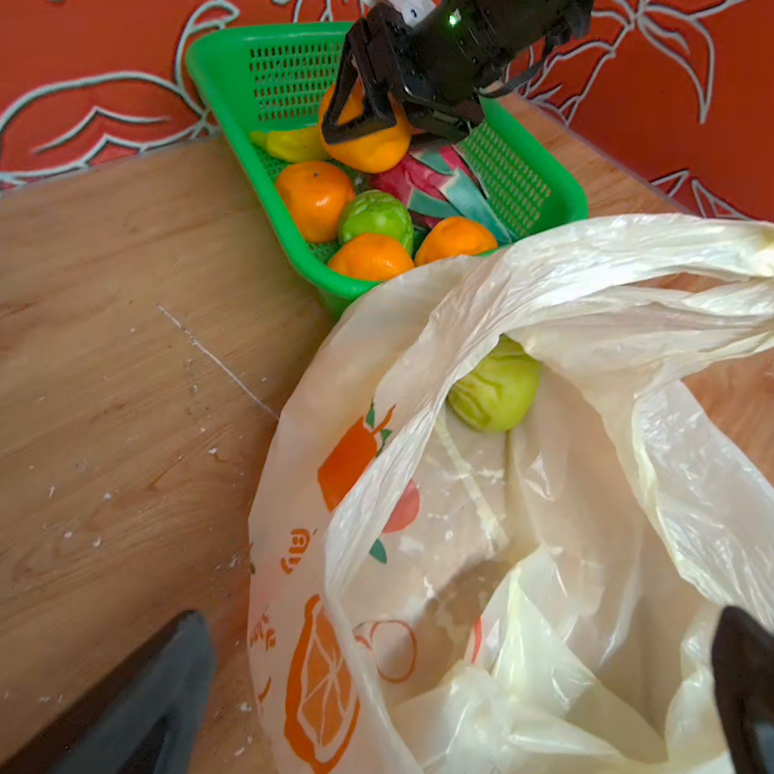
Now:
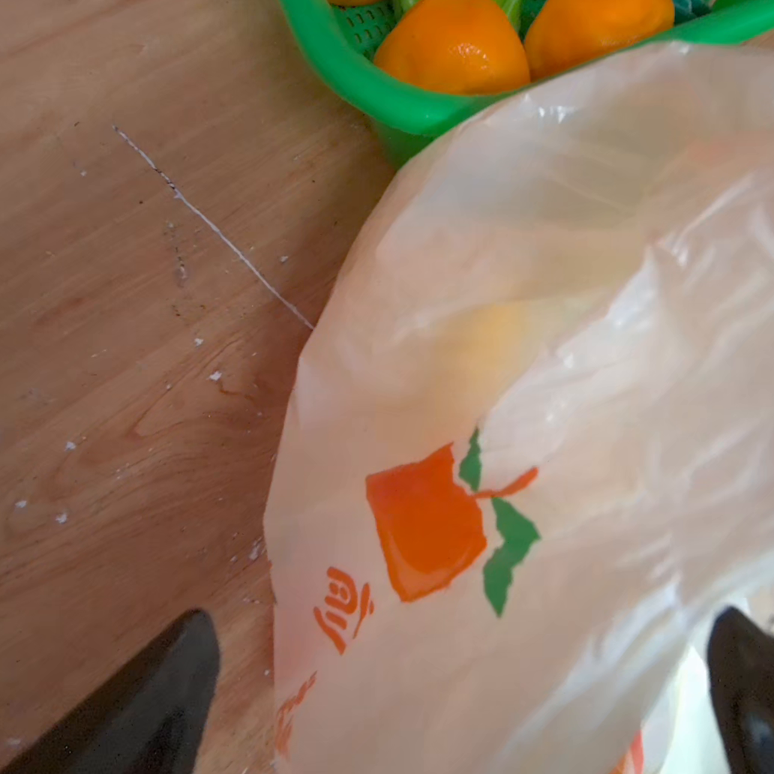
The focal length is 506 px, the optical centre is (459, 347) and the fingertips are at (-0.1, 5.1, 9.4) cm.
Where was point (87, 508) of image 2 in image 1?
[115, 536]
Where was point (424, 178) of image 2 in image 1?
[352, 313]
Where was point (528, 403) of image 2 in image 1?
[391, 381]
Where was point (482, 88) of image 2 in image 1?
[387, 278]
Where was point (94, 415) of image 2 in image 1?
[126, 476]
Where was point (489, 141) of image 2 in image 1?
[385, 294]
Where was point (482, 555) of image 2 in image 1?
[373, 458]
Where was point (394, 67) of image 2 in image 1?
[338, 267]
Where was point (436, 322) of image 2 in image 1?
[358, 371]
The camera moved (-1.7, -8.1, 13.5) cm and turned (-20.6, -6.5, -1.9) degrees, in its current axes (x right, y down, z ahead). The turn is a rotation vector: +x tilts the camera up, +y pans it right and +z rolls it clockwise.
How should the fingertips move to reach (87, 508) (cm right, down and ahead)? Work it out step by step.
Same point in image 1: (115, 536)
Lens distortion: small
With the camera's turn undone = (115, 536) rotated by (20.6, 6.5, 1.9) degrees = (208, 331)
Shift in y = 331 - 508 = -177 px
Pixels from centre = 331 - 347 = -16 px
Depth = (focal length × move down - pixels from centre × move ahead) / shift = (506 × (-8.1) - (-16) × 13.5) / (-177) = (-4098.6 - (-216)) / (-177) = -3882.6 / (-177) = 21.9 cm
Right of the camera ≈ -16.2 cm
Down from the camera ≈ 6.6 cm
Offset = (right, down, depth) - fingertips = (-16.2, 6.6, 21.9) - (-0.1, 5.1, 9.4) = (-16.1, 1.5, 12.5) cm
Would the fingertips close on that exact spot? no
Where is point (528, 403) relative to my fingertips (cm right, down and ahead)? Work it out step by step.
Same point in image 1: (391, 381)
Lens distortion: small
With the camera's turn undone = (391, 381) rotated by (20.6, 6.5, 1.9) degrees = (450, 194)
Shift in y = 194 - 403 = -209 px
Pixels from centre = 194 - 347 = -153 px
Depth = (focal length × move down - pixels from centre × move ahead) / shift = (506 × (-8.1) - (-153) × 13.5) / (-209) = (-4098.6 - (-2065.5)) / (-209) = -2033.1 / (-209) = 9.7 cm
Right of the camera = (x - centre x) × depth / focal length = (528 - 459) × 9.7 / 506 = 1.3 cm
Down from the camera = (y - centre y) × depth / focal length = (403 - 347) × 9.7 / 506 = 1.1 cm
Offset = (right, down, depth) - fingertips = (1.3, 1.1, 9.7) - (-0.1, 5.1, 9.4) = (1.4, -4.0, 0.3) cm
Would the fingertips close on that exact spot? no
